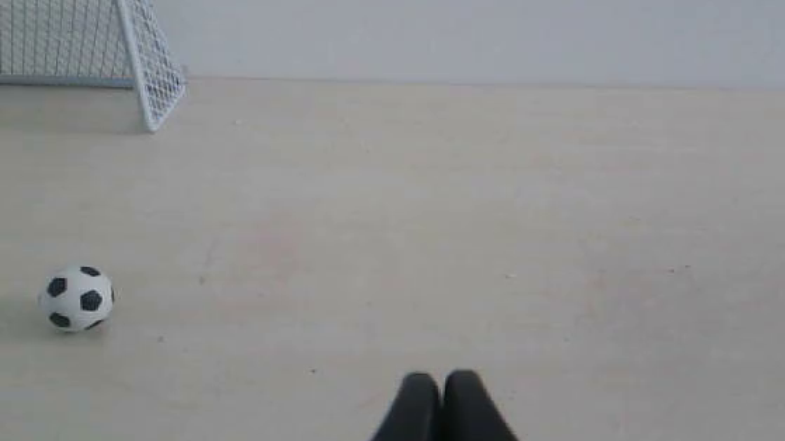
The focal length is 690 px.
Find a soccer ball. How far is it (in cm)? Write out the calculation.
Position in the image: (79, 298)
Edges: (77, 266), (77, 332)
Size in the image = 332 - 266 = 66 px
Actual size ≈ 3.5 cm
Depth = focal length × actual size / size in the image = 690 × 3.5 / 66 = 36.6 cm
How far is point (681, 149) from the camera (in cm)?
57.9
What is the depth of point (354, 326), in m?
0.389
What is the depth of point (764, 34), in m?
0.635
